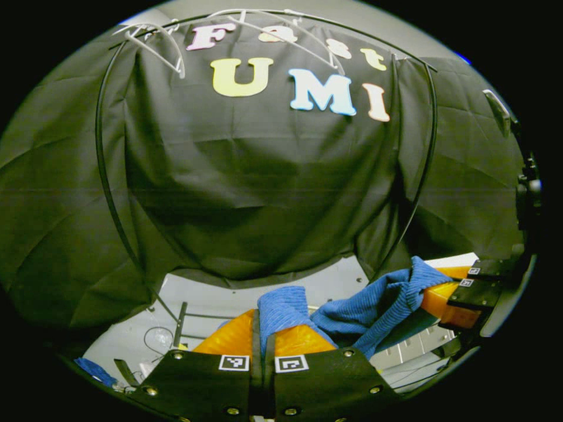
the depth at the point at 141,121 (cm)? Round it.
63 cm

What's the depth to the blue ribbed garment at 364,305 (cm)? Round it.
16 cm

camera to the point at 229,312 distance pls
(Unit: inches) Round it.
35 in

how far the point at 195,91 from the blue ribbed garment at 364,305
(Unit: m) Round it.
1.02 m

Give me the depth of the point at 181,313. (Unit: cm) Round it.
81 cm

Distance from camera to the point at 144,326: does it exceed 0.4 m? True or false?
true

